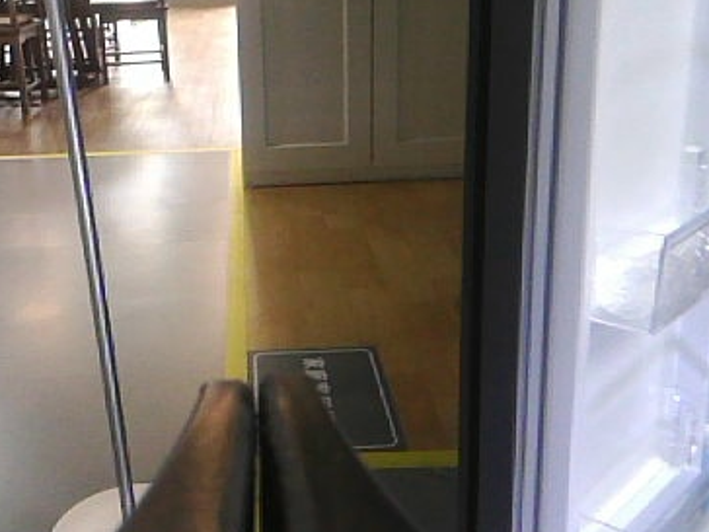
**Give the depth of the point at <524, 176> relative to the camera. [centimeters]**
~77.4 cm

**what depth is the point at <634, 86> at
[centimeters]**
~86.4 cm

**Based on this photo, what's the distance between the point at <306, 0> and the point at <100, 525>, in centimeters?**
~228.3 cm

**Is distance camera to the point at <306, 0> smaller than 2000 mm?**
no

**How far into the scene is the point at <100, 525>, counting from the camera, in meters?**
~1.630 m

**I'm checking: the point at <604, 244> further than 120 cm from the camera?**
no

